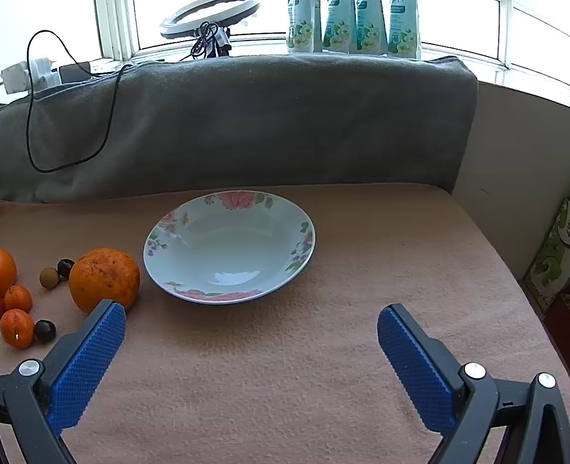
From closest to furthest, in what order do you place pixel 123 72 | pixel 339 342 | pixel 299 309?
pixel 339 342 → pixel 299 309 → pixel 123 72

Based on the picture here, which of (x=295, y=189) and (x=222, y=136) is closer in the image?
(x=222, y=136)

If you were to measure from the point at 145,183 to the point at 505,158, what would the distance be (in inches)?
22.93

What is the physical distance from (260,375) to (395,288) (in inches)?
6.15

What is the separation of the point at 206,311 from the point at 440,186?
0.386 m

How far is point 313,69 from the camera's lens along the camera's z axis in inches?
12.91

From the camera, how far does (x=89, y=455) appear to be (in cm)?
14.6

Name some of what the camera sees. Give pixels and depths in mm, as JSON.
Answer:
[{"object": "table", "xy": [297, 400], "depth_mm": 203}, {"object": "empty plate", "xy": [230, 246], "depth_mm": 342}]

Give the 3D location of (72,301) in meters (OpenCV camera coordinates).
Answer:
(-0.231, 0.081, 0.271)

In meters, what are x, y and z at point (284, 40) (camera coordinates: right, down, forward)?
(0.016, -0.683, 0.948)

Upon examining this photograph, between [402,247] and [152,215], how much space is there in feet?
1.064

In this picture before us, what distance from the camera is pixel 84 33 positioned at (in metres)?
0.708

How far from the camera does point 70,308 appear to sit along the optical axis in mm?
263

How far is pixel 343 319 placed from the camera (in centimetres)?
26.5

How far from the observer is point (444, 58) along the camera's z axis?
13.76 inches

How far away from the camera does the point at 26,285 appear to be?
28.2 cm

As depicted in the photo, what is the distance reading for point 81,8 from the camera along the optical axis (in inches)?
25.28

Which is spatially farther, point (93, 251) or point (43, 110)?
point (43, 110)
